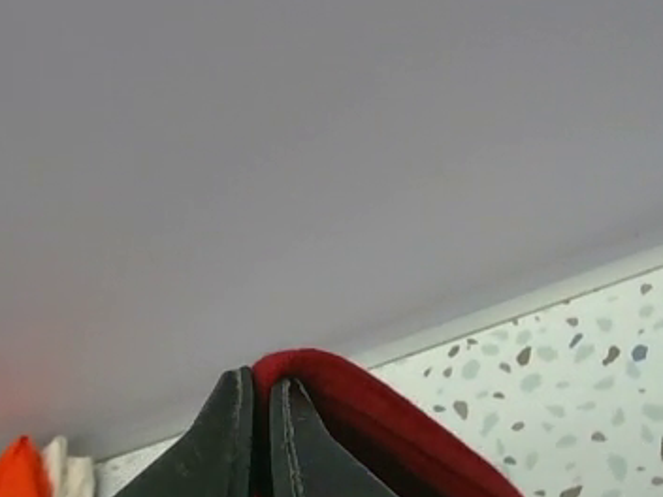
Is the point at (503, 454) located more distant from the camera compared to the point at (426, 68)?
yes
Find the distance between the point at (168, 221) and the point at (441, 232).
23.8 cm
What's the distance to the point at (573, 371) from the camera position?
65.5 cm
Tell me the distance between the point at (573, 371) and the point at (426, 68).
29.7 cm
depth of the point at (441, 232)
66.7 cm
